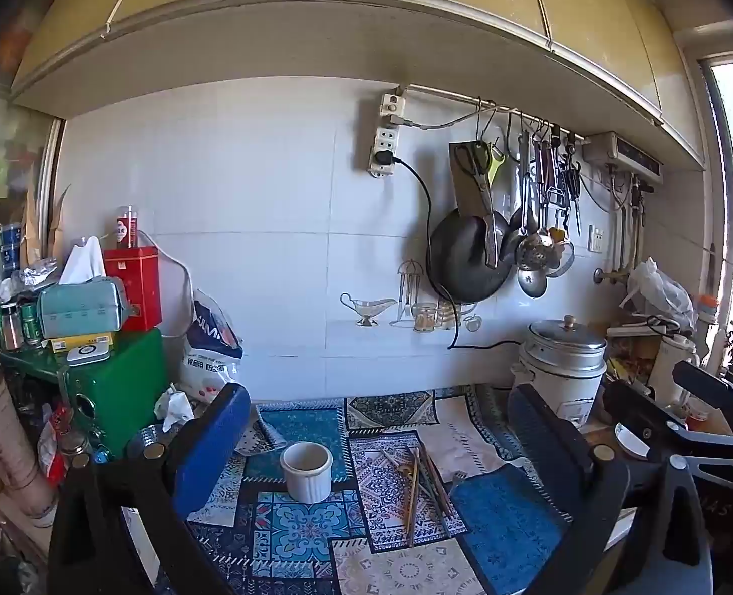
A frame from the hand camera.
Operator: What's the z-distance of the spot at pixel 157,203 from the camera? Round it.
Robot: Approximately 60 centimeters.
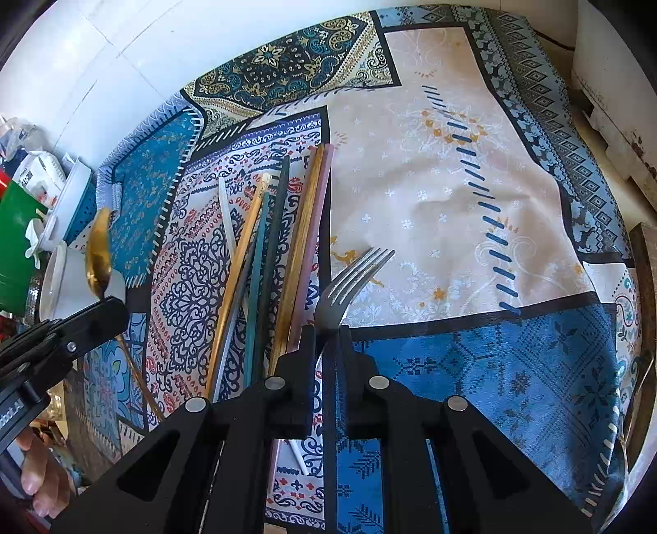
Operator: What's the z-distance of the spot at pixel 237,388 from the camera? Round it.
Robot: Approximately 14 centimeters.
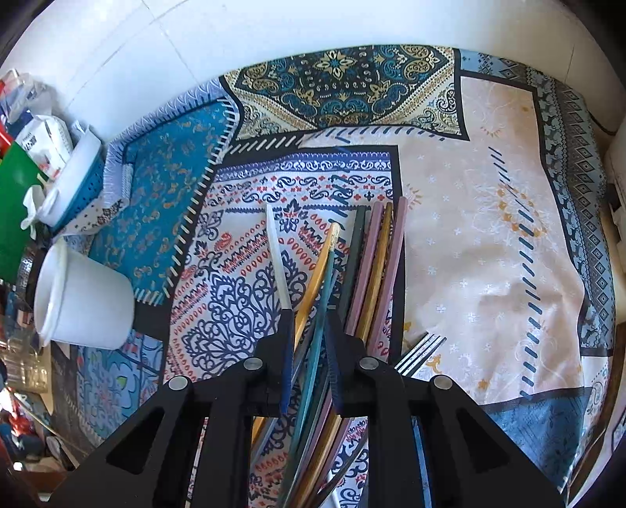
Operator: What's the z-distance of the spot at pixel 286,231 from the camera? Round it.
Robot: Approximately 17 centimeters.
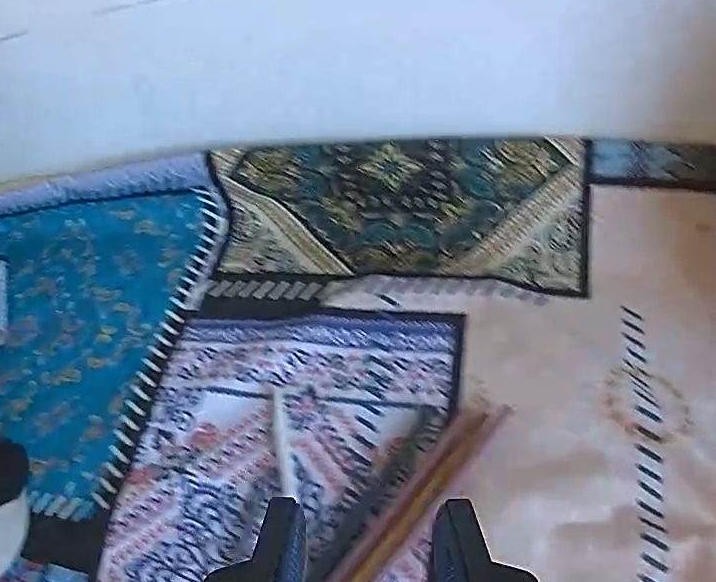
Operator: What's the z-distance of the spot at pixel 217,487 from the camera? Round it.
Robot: Approximately 30 centimeters.
